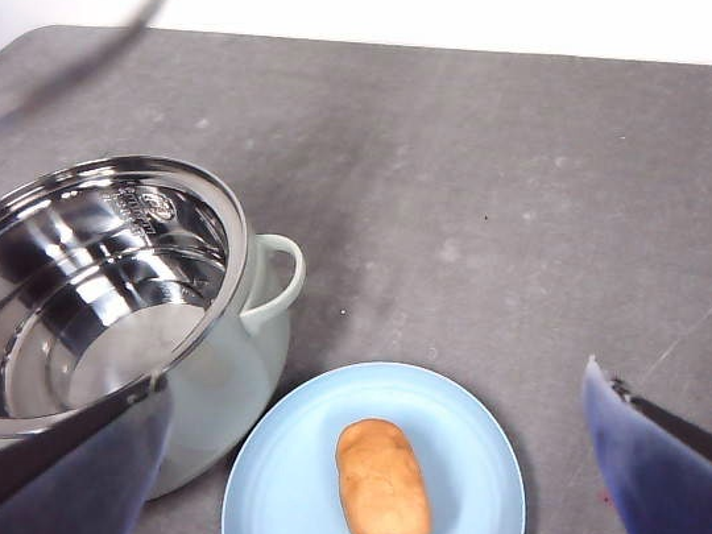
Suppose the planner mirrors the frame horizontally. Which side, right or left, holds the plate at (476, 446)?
left
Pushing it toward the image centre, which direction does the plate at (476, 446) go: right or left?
left
